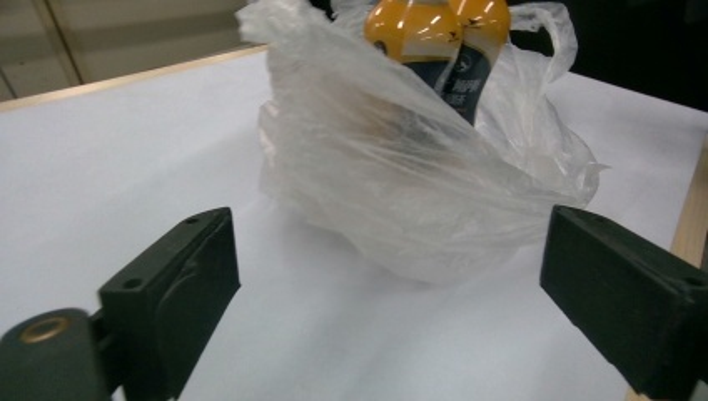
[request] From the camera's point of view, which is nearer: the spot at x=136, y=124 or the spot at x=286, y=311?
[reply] spot at x=286, y=311
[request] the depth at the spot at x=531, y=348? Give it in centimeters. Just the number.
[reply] 19.9
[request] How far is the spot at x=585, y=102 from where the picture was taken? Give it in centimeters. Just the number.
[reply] 43.9
